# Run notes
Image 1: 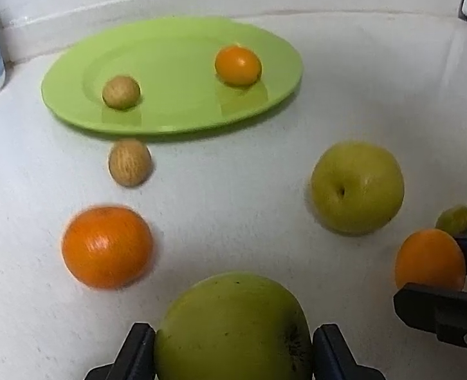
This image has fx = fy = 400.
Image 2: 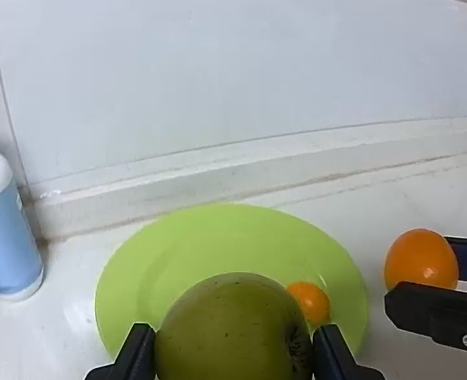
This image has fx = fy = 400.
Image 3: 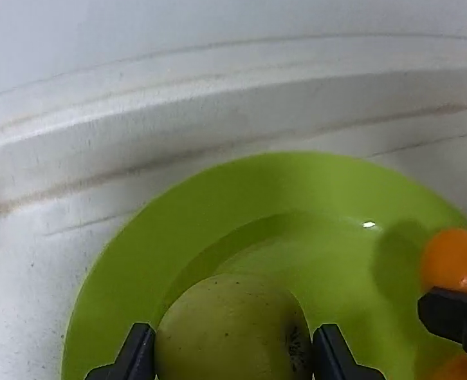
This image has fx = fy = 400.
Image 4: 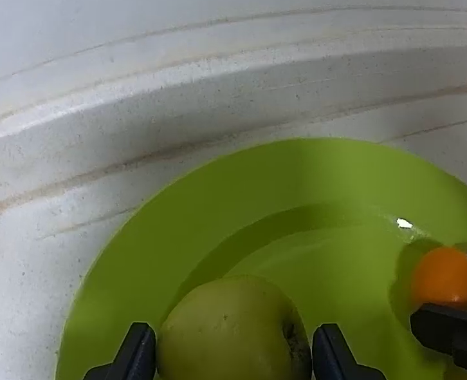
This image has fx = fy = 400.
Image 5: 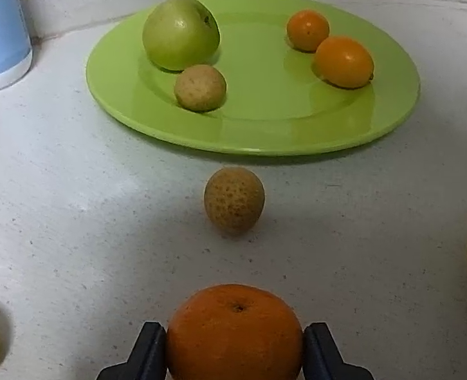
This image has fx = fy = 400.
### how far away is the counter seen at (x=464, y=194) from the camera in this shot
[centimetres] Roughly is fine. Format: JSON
{"value_cm": 19}

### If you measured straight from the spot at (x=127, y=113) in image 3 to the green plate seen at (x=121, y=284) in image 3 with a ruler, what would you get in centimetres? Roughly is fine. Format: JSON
{"value_cm": 9}

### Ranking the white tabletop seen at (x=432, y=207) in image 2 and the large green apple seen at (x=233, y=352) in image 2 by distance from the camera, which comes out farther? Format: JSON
{"value": "white tabletop"}

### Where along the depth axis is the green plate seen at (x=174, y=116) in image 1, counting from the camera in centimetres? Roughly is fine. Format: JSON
{"value_cm": 27}

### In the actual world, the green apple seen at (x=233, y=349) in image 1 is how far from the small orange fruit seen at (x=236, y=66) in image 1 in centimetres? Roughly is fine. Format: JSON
{"value_cm": 25}

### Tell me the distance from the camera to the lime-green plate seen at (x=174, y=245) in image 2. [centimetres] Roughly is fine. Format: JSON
{"value_cm": 36}

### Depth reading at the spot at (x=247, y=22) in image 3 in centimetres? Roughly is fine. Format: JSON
{"value_cm": 19}

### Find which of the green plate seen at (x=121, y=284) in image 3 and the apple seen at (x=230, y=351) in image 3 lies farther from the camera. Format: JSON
{"value": "green plate"}

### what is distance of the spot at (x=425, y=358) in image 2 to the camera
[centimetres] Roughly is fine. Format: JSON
{"value_cm": 27}

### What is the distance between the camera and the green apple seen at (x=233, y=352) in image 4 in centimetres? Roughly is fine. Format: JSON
{"value_cm": 9}

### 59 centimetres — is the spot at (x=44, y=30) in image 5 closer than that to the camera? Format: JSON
{"value": true}

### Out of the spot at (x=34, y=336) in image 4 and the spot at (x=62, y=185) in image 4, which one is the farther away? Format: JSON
{"value": "spot at (x=62, y=185) in image 4"}

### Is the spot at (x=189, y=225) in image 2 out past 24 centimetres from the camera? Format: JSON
{"value": true}

